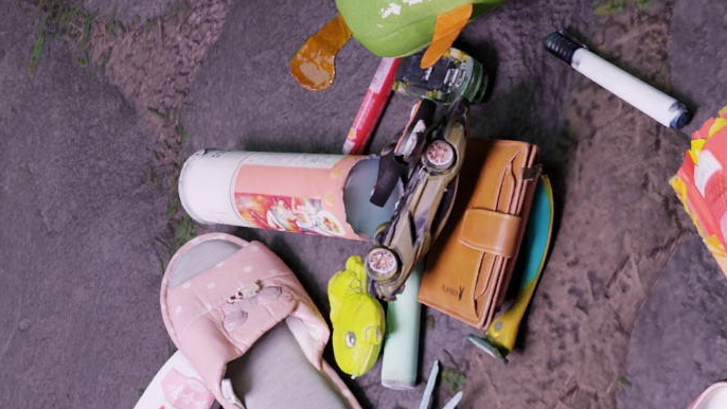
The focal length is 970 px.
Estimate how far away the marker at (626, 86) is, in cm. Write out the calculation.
Opposite edges: (547, 35), (687, 123)
Physical span parallel to the image plane ≈ 11.3 cm
Span in the image = sqrt((687 - 547)^2 + (123 - 35)^2) = 165 px
Depth = focal length * physical span / span in the image = 970 * 11.3 / 165 = 66.4 cm
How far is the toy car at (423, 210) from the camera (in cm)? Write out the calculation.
Opposite edges: (460, 98), (378, 298)
Physical span parallel to the image plane ≈ 15.3 cm
Span in the image = sqrt((460 - 378)^2 + (298 - 98)^2) = 216 px
Depth = focal length * physical span / span in the image = 970 * 15.3 / 216 = 68.7 cm
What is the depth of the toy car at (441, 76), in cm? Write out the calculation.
Opposite edges: (397, 69), (489, 88)
Physical span parallel to the image plane ≈ 7.3 cm
Span in the image = sqrt((489 - 397)^2 + (88 - 69)^2) = 94 px
Depth = focal length * physical span / span in the image = 970 * 7.3 / 94 = 75.3 cm
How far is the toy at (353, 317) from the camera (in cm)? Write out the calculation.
Opposite edges: (350, 255), (362, 375)
Physical span parallel to the image plane ≈ 9.4 cm
Span in the image = sqrt((362 - 350)^2 + (375 - 255)^2) = 121 px
Depth = focal length * physical span / span in the image = 970 * 9.4 / 121 = 75.4 cm
